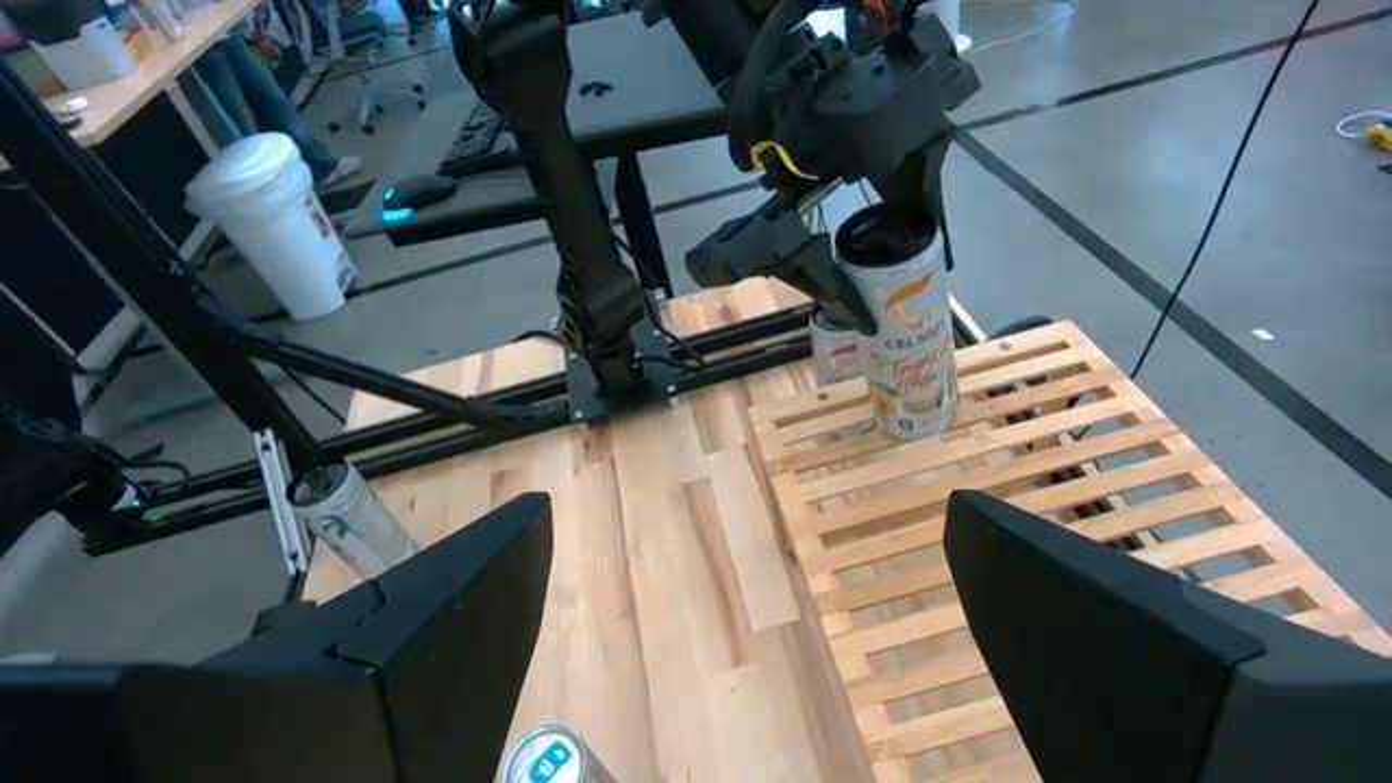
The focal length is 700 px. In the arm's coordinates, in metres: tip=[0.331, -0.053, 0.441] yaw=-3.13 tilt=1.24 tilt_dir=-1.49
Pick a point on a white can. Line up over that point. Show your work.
White can: at (901, 329)
Spot straight below the gripper: below the image
Gap right in the image ≈ 0.079 m
Gap up in the image ≈ 0.258 m
Image right, in the arm's axes = (cos(yaw), sin(yaw)) = (cos(-3.13), sin(-3.13)) = (-1.000, -0.012)
Image up, in the arm's axes = (-sin(yaw), cos(yaw)) = (0.012, -1.000)
Move = gap right × image right + gap up × image up = 0.079 × (-1.000, -0.012) + 0.258 × (0.012, -1.000) = (-0.076, -0.259) m
Target = tip + move = (0.331, -0.053) + (-0.076, -0.259) = (0.255, -0.312) m
Length of the move = √((-0.076)² + (-0.259)²) = 0.270 m
Lined up before moving (within 0.02 m)? 0.270 ≥ 0.02, so no
